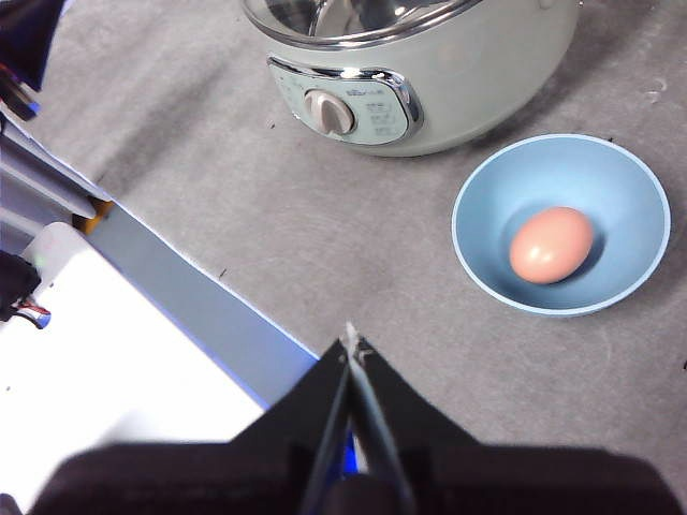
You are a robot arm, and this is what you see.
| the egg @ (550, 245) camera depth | 12.0 inches. |
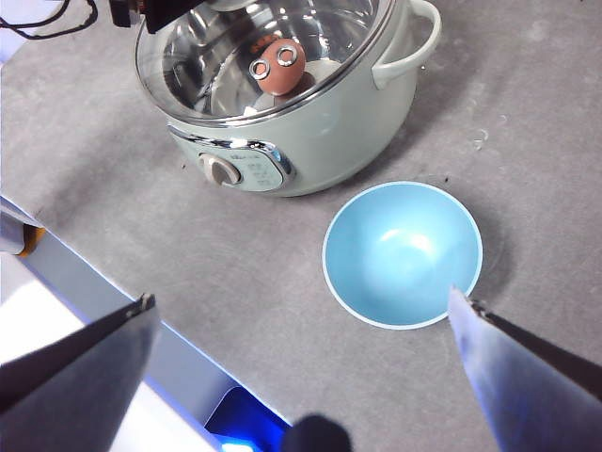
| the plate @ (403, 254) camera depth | 14.7 inches. |
